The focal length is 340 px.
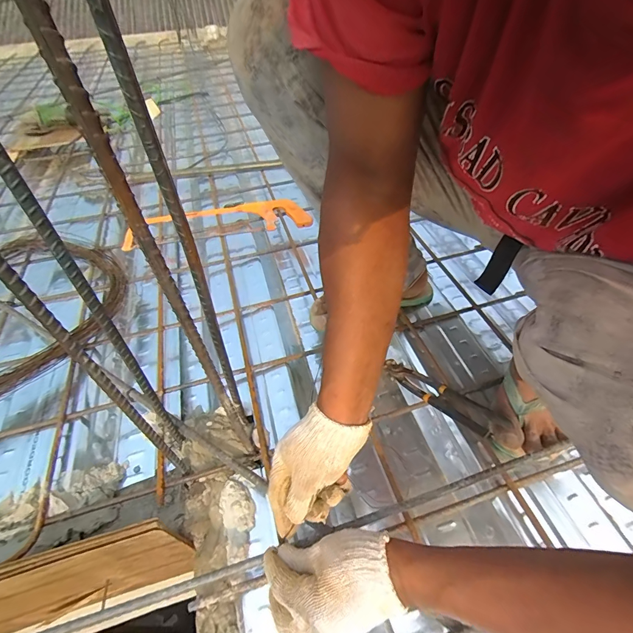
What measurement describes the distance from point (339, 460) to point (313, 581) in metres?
0.111

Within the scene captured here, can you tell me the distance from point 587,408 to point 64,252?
0.386m

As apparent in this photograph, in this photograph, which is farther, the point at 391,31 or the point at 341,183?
the point at 341,183

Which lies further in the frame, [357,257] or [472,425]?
[472,425]

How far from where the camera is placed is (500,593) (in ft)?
0.838

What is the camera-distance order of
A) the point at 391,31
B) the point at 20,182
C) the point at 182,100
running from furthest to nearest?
the point at 182,100, the point at 20,182, the point at 391,31

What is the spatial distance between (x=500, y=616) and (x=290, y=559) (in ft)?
0.650

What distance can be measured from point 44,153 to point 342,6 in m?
1.554

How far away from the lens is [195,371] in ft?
2.228

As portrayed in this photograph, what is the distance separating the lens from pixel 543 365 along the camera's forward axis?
0.224m

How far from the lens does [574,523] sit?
436 mm

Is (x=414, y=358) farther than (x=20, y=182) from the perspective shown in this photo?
Yes

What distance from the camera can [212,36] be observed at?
2.265 m

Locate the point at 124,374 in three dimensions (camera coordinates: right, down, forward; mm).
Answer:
(-369, 112, 663)

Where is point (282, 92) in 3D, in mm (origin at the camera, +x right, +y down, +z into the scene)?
(-36, -232, 357)

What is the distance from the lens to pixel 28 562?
0.384 meters

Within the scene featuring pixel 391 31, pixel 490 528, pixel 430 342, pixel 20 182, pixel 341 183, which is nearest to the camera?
pixel 391 31

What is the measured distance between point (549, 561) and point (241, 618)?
33.7 cm

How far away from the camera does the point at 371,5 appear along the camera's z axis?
21.0 cm

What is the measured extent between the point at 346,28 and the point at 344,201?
0.129 m

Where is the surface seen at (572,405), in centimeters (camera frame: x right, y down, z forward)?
(14.9, 5.2, 20.1)

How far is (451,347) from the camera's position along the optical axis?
2.032 feet

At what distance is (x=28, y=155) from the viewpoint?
4.211 feet
